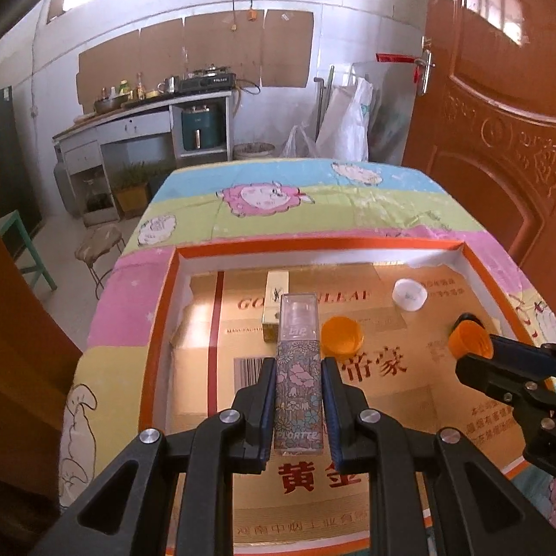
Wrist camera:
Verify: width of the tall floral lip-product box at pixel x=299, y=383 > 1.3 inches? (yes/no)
No.
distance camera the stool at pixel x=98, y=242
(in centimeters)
Around 87.6 centimeters.
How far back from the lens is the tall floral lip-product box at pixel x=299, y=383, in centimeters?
Around 11.0 centimeters.
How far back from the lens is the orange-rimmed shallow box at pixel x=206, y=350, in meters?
Around 0.178 meters.
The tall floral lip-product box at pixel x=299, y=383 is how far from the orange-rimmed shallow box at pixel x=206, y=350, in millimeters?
Around 96 millimeters.
